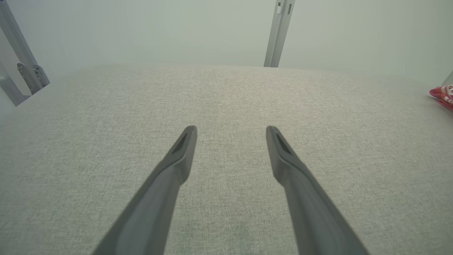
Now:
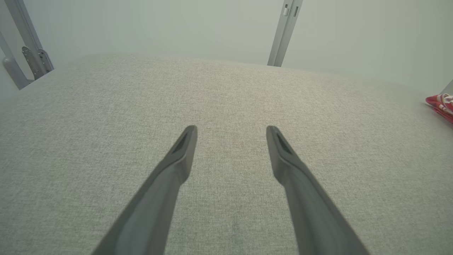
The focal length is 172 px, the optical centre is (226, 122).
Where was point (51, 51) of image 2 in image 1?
[46, 66]
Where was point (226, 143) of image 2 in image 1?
[220, 156]
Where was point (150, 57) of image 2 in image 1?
[141, 68]
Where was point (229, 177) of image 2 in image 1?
[223, 195]
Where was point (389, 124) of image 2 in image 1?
[393, 122]
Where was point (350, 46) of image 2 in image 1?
[347, 41]
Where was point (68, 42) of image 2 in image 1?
[62, 56]
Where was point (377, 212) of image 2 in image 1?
[385, 223]
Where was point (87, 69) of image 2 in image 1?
[76, 85]
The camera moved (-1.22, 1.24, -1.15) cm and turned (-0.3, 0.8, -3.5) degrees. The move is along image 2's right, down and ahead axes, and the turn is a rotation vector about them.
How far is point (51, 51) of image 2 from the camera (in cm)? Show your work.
In image 1: (46, 66)
Lens distortion: too large to triangulate
Estimated depth ≈ 60.0 cm
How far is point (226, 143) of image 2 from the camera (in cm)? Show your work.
In image 1: (220, 156)
Lens distortion: small
Corrected for the turn = (220, 156) rotated by (0.3, -0.8, 3.5) degrees = (216, 155)
Shift in y = 155 − 143 = 12 px
Pixels from centre = 155 − 122 = 33 px
Depth = (focal length × move down − pixels from centre × move ahead) / shift = (172 × 1.24 − 33 × (-1.15)) / 12 = (213.28 − (-37.95)) / 12 = 251.23 / 12 = 20.9 cm
